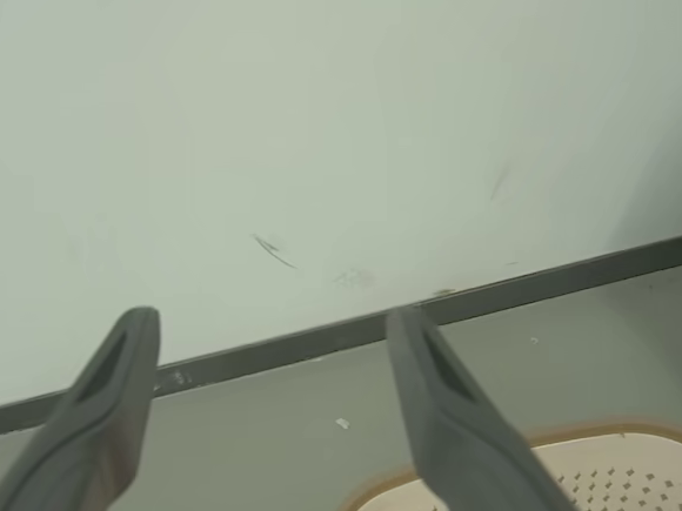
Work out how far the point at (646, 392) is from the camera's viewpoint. 603 mm
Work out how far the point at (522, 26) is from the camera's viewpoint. 524 mm
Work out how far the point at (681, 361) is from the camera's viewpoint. 628 mm
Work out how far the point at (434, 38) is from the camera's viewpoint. 513 mm
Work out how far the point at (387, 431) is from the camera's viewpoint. 599 mm
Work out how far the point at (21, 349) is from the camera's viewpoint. 616 mm
